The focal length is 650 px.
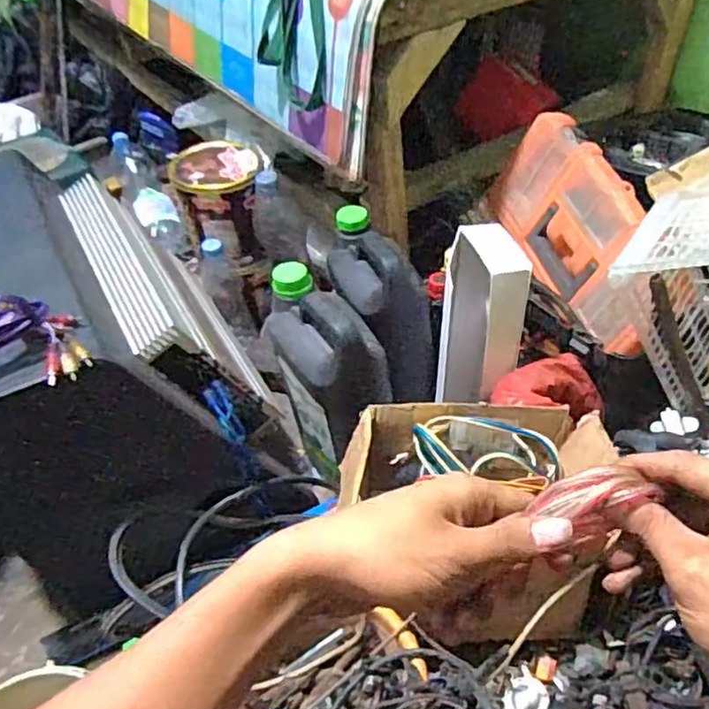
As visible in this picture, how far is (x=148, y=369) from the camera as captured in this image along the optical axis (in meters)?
0.78

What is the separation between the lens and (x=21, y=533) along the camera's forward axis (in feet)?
3.33

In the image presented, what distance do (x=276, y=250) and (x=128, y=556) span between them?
0.58 metres

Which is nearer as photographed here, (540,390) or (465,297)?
(540,390)

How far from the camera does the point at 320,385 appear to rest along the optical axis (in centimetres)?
84.7

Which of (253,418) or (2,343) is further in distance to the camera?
(253,418)

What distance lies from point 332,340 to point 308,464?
1.050 ft

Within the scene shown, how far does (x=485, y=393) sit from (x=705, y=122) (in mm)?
765

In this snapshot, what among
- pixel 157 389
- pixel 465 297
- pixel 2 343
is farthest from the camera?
pixel 465 297

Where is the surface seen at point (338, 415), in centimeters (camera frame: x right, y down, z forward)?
(-1.5, 8.3, 84.6)

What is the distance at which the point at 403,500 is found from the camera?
322 millimetres

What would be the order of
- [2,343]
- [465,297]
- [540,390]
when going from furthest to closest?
[465,297]
[540,390]
[2,343]

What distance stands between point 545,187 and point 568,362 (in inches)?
11.91

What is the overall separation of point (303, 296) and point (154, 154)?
2.965ft

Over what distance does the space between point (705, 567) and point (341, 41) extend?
0.81m

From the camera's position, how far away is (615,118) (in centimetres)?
124.7

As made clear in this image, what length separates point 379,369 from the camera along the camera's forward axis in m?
0.85

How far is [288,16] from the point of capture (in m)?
0.95

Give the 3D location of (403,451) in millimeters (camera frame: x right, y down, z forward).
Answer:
(68, 130, 835)

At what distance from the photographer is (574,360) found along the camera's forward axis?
2.991 feet

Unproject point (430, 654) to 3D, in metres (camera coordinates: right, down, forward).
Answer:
(0.080, 0.310, 0.631)

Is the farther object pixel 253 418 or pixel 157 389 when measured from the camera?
pixel 253 418

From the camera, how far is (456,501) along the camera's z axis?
0.32 meters
